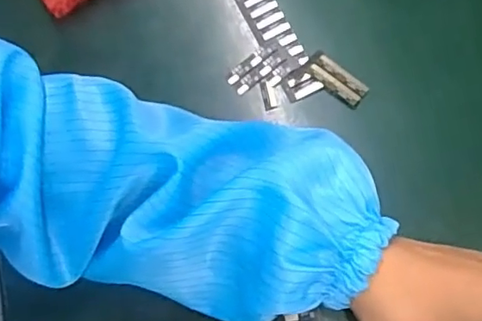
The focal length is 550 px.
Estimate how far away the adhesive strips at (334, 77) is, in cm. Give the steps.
Endpoints: (309, 59), (363, 101)
Actual size ≈ 4.5 cm
Size in the image = √((363 - 309)² + (101 - 59)²) = 68 px
Distance = focal length × actual size / size in the image = 550 × 4.5 / 68 = 36.4 cm
